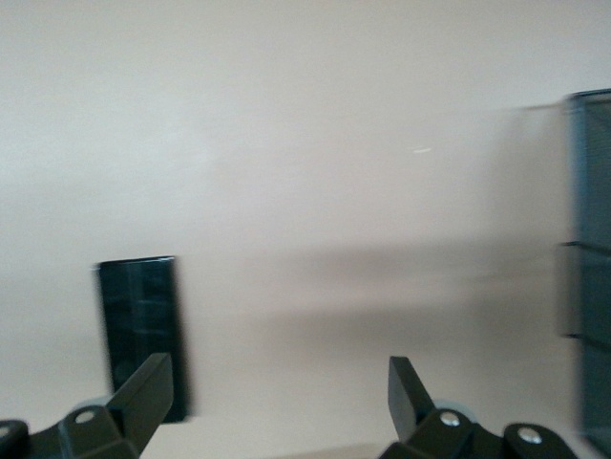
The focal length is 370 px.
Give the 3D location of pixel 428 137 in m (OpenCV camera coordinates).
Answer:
(0.109, -0.085, 0.335)

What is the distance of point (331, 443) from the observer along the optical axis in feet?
1.173

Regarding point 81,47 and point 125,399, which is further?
point 81,47

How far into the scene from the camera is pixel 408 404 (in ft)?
0.392

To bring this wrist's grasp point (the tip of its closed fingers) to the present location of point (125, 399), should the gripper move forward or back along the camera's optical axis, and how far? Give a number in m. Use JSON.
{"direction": "back", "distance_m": 0.048}

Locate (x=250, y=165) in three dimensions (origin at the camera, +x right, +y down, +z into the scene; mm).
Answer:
(-52, -59, 337)

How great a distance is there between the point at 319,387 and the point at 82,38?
0.387 metres

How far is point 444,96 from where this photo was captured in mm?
332

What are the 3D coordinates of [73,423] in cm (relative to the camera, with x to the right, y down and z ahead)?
(-6.6, 5.4, 10.2)

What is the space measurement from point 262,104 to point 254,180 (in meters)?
0.068

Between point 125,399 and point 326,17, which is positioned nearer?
point 125,399

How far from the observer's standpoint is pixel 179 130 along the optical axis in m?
0.334

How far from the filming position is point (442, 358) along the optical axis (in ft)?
1.152

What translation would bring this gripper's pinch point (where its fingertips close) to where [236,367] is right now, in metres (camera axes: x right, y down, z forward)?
(-0.058, 0.071, 0.188)

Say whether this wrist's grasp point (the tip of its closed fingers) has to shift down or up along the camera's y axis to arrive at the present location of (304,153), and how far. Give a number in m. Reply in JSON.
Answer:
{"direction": "up", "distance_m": 0.130}

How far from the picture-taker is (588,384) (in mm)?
352

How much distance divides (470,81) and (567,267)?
0.195m

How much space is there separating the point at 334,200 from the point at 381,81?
0.375 feet

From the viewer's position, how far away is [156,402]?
0.438 feet

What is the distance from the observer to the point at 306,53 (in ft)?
1.081

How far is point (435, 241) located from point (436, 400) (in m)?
0.154

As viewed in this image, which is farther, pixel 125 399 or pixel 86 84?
pixel 86 84

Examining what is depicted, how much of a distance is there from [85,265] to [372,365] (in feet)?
0.943

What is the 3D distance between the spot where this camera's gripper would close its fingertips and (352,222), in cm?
19.7

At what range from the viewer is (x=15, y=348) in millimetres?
350
